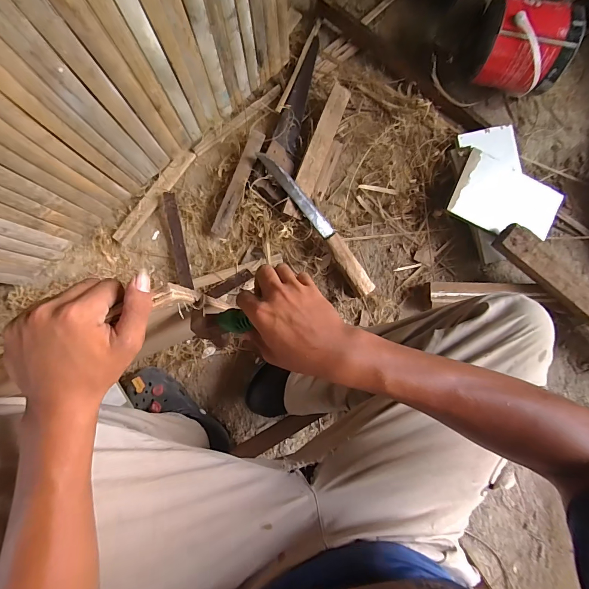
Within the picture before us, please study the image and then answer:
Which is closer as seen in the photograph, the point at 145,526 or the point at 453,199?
the point at 145,526

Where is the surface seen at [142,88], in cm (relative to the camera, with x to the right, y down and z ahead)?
(-24.7, -33.4, 54.1)

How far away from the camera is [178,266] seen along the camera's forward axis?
74.0cm

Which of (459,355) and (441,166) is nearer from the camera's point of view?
(459,355)

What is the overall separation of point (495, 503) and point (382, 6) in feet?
3.857

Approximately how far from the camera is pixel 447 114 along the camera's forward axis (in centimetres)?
76.0

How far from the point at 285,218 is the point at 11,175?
47.5 centimetres

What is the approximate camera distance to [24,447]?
258 mm

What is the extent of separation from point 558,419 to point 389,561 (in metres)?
0.226

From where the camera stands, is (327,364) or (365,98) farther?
(365,98)

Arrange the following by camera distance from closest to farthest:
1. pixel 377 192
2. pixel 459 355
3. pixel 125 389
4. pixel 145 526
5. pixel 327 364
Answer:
pixel 327 364 → pixel 145 526 → pixel 459 355 → pixel 125 389 → pixel 377 192

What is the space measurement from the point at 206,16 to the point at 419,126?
48.8 cm

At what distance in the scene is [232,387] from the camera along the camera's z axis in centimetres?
73.4

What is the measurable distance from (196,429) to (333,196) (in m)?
0.562

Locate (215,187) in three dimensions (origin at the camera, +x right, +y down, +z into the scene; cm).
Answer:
(-17.8, -24.1, 74.7)

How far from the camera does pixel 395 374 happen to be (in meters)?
0.293

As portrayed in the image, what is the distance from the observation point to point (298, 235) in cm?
74.8

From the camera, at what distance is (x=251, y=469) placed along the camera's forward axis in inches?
15.17

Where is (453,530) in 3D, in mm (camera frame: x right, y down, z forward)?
(191, 284, 400)

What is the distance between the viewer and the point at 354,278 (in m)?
0.724

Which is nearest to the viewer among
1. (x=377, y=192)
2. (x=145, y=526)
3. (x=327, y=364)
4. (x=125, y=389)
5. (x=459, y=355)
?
(x=327, y=364)

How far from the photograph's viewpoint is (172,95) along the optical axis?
1.961 feet

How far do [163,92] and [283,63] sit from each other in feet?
1.040
